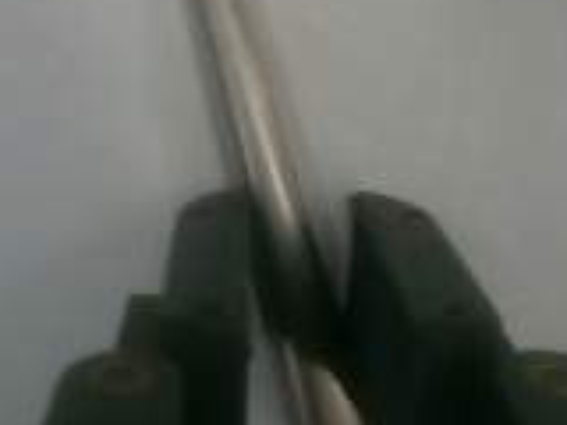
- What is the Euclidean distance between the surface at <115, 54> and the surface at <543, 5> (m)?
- 0.060 meters or so.
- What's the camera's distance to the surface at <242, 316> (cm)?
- It's roughly 6.9 centimeters from the lens.
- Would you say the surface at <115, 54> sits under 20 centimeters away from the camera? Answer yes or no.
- Yes.
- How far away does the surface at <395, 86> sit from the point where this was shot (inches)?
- Depth: 4.3 inches.
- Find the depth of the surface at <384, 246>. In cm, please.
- 8.4 centimeters, roughly.
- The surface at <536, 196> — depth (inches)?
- 4.5 inches or so.
